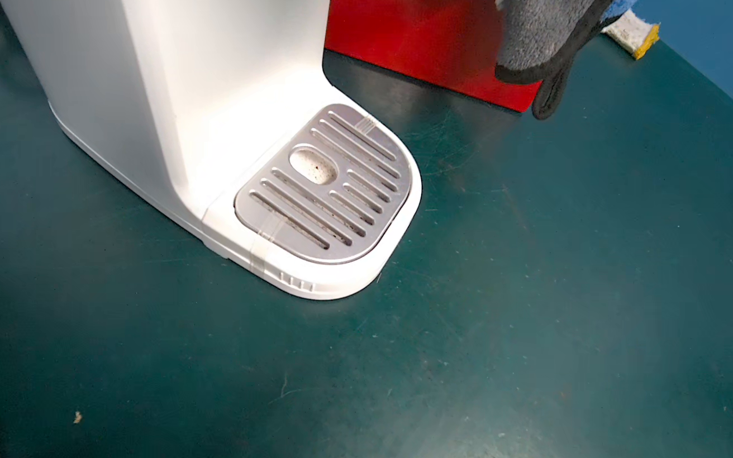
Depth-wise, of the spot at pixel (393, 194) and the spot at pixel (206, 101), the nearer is the spot at pixel (206, 101).
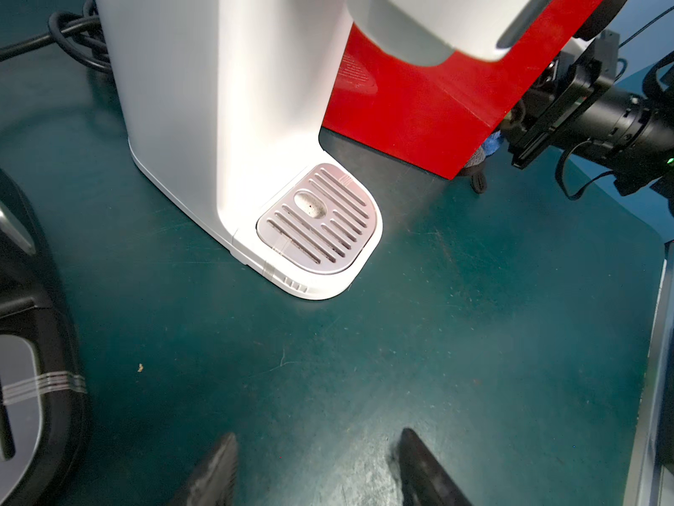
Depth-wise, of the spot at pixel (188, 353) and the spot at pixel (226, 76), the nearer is the spot at pixel (226, 76).
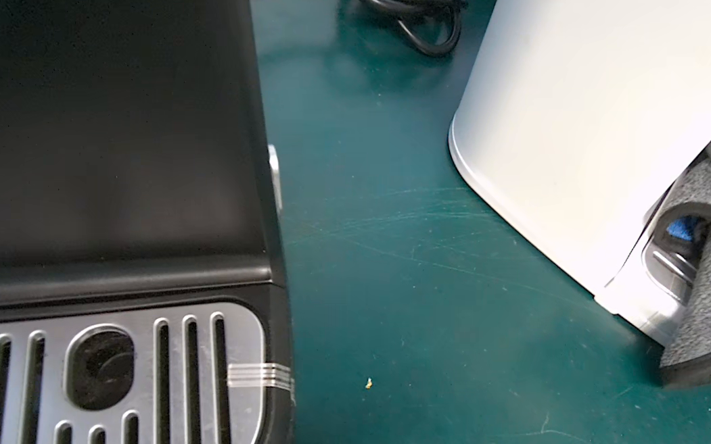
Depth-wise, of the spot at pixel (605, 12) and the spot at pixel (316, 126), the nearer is the spot at pixel (605, 12).
